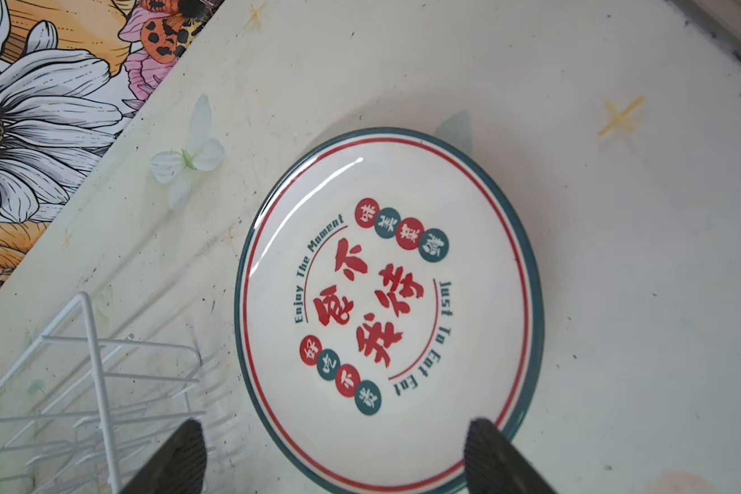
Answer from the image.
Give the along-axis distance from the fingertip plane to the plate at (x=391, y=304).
Approximately 12.3 cm.
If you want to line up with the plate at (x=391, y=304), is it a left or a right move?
Confirmed: right.
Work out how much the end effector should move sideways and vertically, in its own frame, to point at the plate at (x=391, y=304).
It's 3.7 cm to the right and 5.6 cm down in the gripper's frame.
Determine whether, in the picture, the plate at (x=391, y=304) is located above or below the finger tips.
The plate at (x=391, y=304) appears above the finger tips in the picture.
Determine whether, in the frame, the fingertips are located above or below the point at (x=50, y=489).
In the frame, the fingertips are above the point at (x=50, y=489).
